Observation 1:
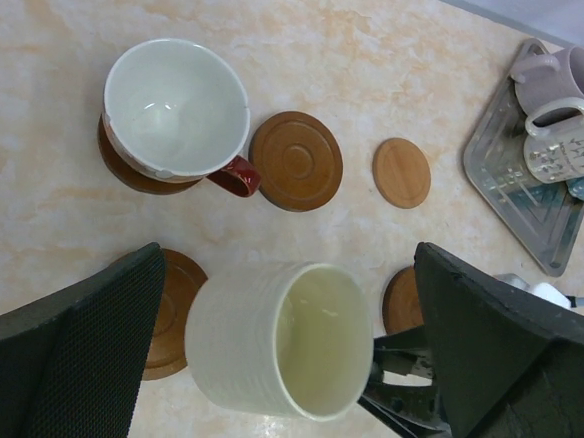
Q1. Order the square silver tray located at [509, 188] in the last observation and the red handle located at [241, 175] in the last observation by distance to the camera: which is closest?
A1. the red handle

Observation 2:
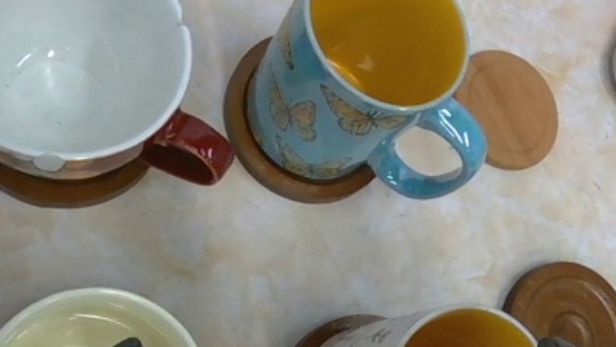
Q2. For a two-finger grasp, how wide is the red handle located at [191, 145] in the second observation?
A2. 0.036 meters

